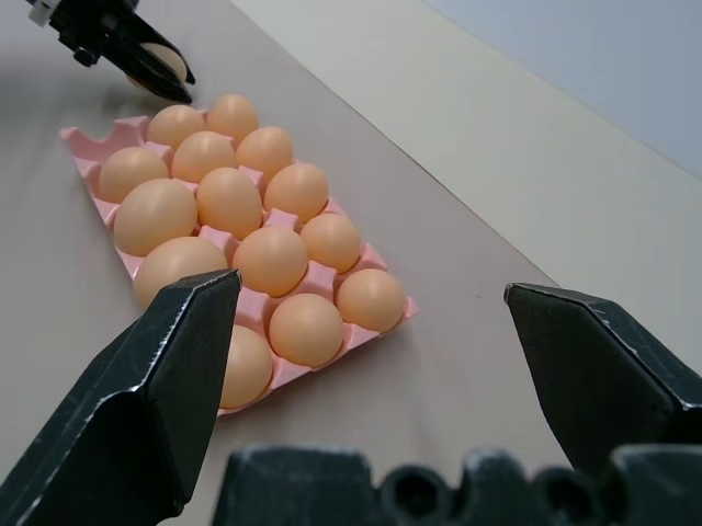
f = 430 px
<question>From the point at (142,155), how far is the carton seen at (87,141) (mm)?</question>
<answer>53 mm</answer>
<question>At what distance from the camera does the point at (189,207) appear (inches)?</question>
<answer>9.8 in</answer>
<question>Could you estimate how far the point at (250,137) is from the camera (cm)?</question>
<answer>31.2 cm</answer>
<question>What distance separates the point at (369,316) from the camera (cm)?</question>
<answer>23.8 cm</answer>
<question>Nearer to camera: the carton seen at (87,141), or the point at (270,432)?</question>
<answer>the point at (270,432)</answer>
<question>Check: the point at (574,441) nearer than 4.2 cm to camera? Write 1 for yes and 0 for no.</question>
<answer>0</answer>
